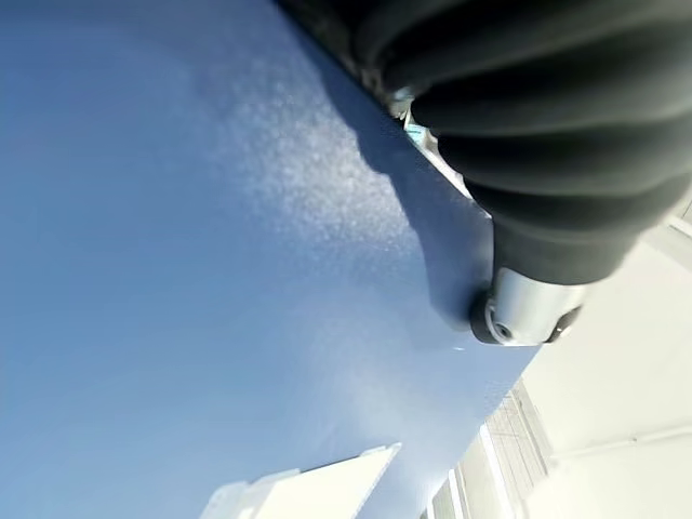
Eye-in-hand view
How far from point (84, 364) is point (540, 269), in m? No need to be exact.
roughly 0.10 m
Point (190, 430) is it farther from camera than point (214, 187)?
yes
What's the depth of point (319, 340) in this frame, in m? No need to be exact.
roughly 0.10 m
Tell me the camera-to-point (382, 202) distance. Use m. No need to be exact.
roughly 0.08 m
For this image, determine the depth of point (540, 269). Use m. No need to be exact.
roughly 0.08 m
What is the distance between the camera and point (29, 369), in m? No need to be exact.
roughly 0.06 m
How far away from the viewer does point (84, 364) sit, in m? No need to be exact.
roughly 0.07 m
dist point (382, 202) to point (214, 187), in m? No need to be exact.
roughly 0.04 m
